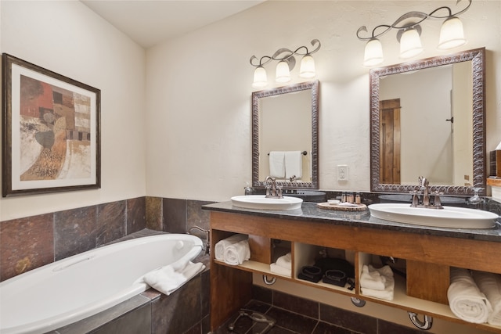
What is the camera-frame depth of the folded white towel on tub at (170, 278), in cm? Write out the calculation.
Edge pixels: (158, 291), (200, 262)
Actual span parallel to the image plane ≈ 31.0 cm
Apparent span = √((200 - 158)² + (291 - 262)²) = 51 px
Focal length ≈ 230 px
Distance from the camera = focal length · actual span / apparent span = 230 · 31.0 / 51 = 139.8 cm
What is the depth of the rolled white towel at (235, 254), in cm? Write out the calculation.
Edge pixels: (224, 252), (250, 252)
Actual span parallel to the image plane ≈ 16.9 cm
Apparent span = 250 - 224 = 26 px
Distance from the camera = focal length · actual span / apparent span = 230 · 16.9 / 26 = 149.5 cm
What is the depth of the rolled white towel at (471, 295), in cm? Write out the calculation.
Edge pixels: (450, 268), (486, 322)
Actual span parallel to the image plane ≈ 26.4 cm
Apparent span = √((486 - 450)² + (322 - 268)²) = 65 px
Distance from the camera = focal length · actual span / apparent span = 230 · 26.4 / 65 = 93.4 cm
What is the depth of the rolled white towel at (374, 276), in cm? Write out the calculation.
Edge pixels: (360, 277), (393, 277)
Actual span parallel to the image plane ≈ 16.6 cm
Apparent span = 393 - 360 = 33 px
Distance from the camera = focal length · actual span / apparent span = 230 · 16.6 / 33 = 115.7 cm
